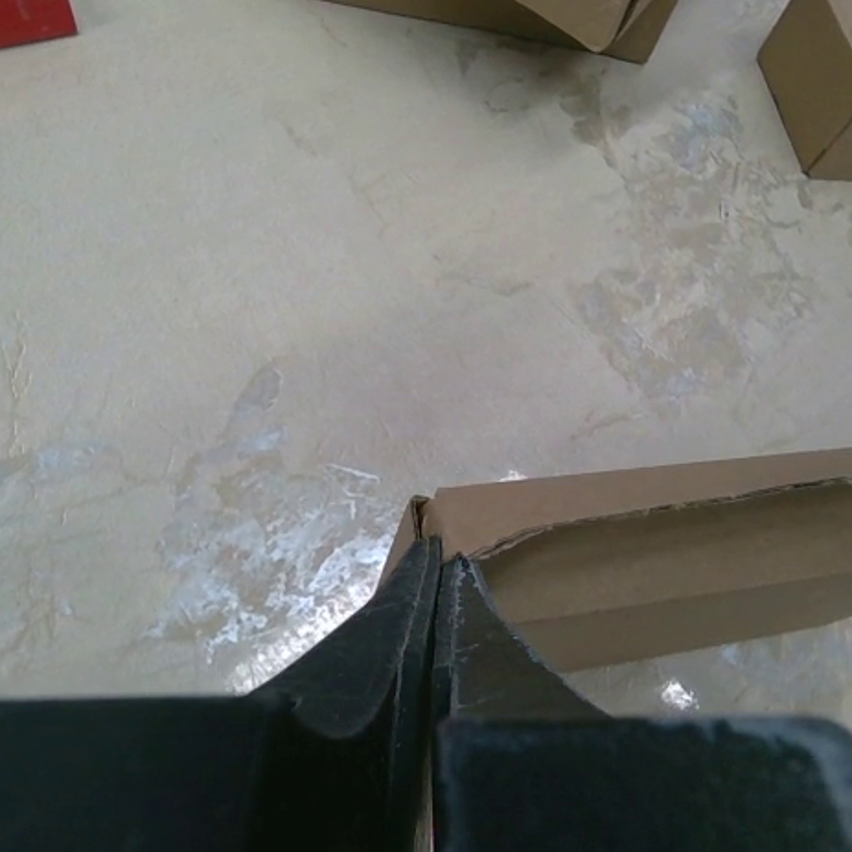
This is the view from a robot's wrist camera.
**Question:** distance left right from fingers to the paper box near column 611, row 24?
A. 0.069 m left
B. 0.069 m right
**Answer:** B

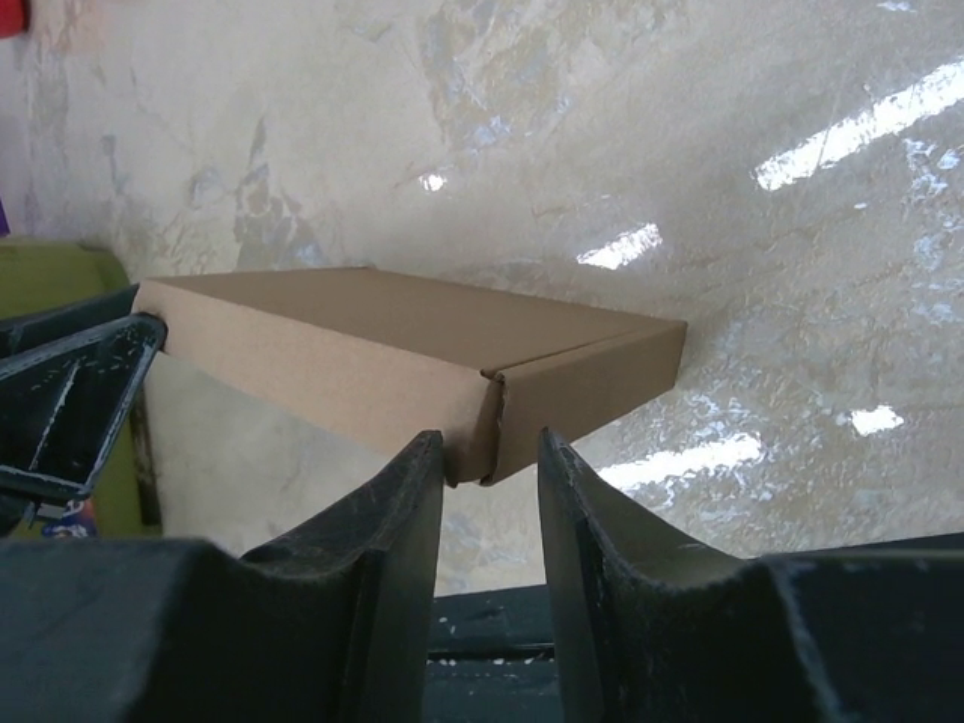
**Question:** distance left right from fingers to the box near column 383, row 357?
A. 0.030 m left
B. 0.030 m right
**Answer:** A

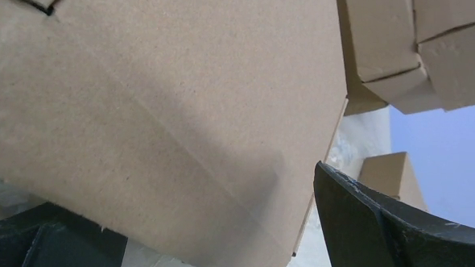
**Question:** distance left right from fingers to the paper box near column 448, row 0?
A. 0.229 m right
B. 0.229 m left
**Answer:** A

